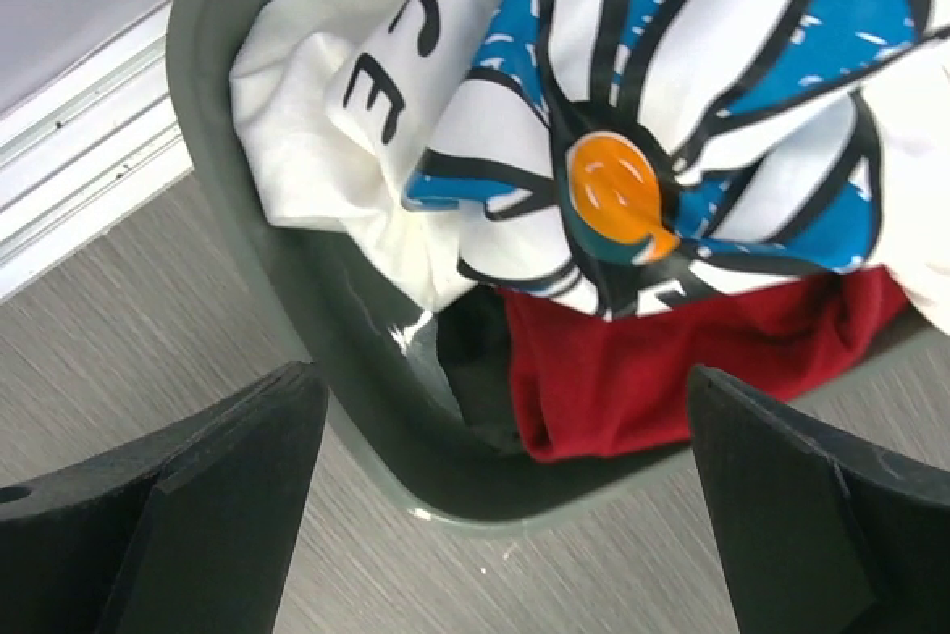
<question>How far should you strafe to line up with the dark bin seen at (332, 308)?
(a) 8.0 cm right
(b) 8.0 cm left</question>
<answer>b</answer>
<question>How far away does the dark bin sit from the point where this was shot?
(a) 28.8 cm
(b) 15.6 cm</question>
<answer>a</answer>
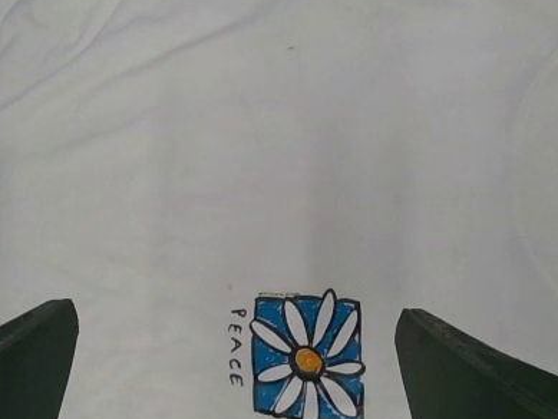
<question>How far should you strafe to line up with the white cloth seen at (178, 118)?
(a) 4.3 cm right
(b) 4.3 cm left</question>
<answer>b</answer>
<question>How far away does the white cloth sit from the point where this was shot?
(a) 39.0 cm
(b) 20.9 cm</question>
<answer>a</answer>
